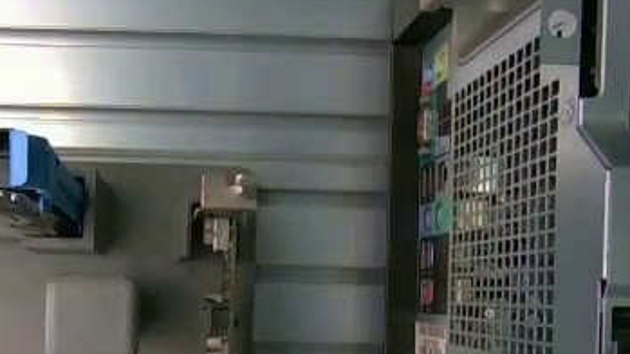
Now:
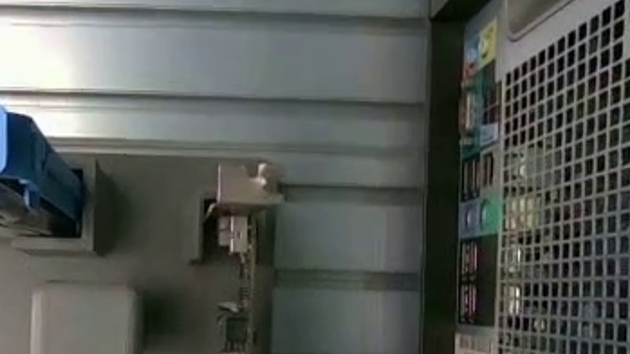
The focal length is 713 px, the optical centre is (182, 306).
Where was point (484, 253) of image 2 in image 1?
[439, 250]
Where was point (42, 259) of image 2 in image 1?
[48, 256]
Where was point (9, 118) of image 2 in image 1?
[29, 139]
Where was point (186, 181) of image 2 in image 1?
[175, 187]
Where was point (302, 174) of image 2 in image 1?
[278, 180]
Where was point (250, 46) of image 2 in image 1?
[232, 65]
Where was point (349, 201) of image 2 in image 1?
[322, 204]
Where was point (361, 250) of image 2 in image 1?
[333, 247]
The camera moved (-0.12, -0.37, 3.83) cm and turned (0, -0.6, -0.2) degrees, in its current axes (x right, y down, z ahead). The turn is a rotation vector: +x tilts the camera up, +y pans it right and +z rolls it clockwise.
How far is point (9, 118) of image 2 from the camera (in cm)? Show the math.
Match in image 1: (29, 139)
Lens distortion: small
Without the rotation = (29, 139) rotated by (0, 0.6, 0.2) degrees = (37, 139)
Disparity in x = 37 - 9 = 28 px
Pixels from centre = 37 - 182 = -145 px
Depth = (focal length × move right - pixels from centre × move ahead) / disparity = (713 × (-0.12) - (-145) × 3.83) / 28 = (-85.56 - (-555.35)) / 28 = 469.79 / 28 = 16.8 cm
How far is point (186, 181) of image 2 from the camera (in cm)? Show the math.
Match in image 1: (175, 187)
Lens distortion: small
Without the rotation = (175, 187) rotated by (0, 0.6, 0.2) degrees = (183, 187)
Disparity in y = 187 - 181 = 6 px, too small to triangulate
Estimated depth ≈ 32.8 cm
